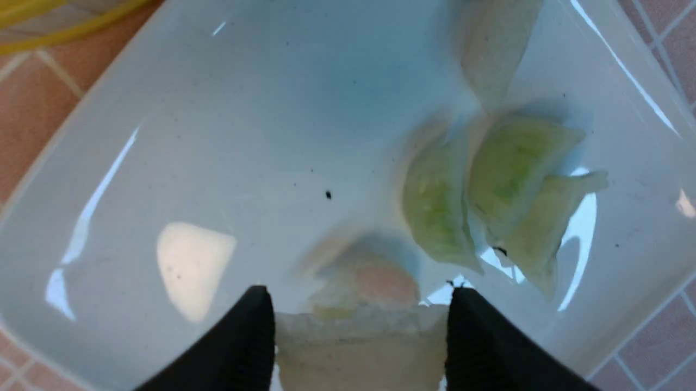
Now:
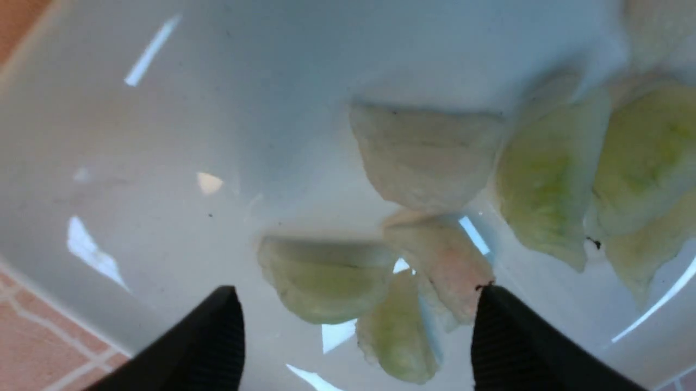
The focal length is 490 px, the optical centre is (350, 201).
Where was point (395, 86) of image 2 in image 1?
[302, 152]
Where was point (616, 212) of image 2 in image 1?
[497, 221]
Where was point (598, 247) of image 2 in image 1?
[505, 254]
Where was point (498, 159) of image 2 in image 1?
[399, 195]
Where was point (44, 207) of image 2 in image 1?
[44, 288]
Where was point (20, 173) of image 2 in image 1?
[23, 263]
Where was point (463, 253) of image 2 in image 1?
[390, 276]
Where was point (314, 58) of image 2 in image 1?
[236, 141]
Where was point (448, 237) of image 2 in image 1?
[375, 264]
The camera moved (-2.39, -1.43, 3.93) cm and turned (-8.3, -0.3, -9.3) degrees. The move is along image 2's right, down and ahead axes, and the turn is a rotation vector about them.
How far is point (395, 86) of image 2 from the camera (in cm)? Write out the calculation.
Match in image 1: (302, 152)
Lens distortion: small
Without the rotation = (302, 152) rotated by (8.3, 0.3, 9.3) degrees = (318, 72)
Parallax in x = 318 - 395 = -77 px
Pixels from centre = 318 - 350 = -32 px
Depth = (focal length × move right - pixels from centre × move ahead) / parallax = (490 × (-2.39) - (-32) × 3.93) / (-77) = (-1171.1 - (-125.76)) / (-77) = -1045.34 / (-77) = 13.6 cm
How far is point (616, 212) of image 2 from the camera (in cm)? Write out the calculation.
Match in image 1: (497, 221)
Lens distortion: small
Without the rotation = (497, 221) rotated by (8.3, 0.3, 9.3) degrees = (501, 174)
Parallax in x = 501 - 616 = -115 px
Pixels from centre = 501 - 350 = 151 px
Depth = (focal length × move right - pixels from centre × move ahead) / parallax = (490 × (-2.39) - 151 × 3.93) / (-115) = (-1171.1 - 593.43) / (-115) = -1764.53 / (-115) = 15.3 cm
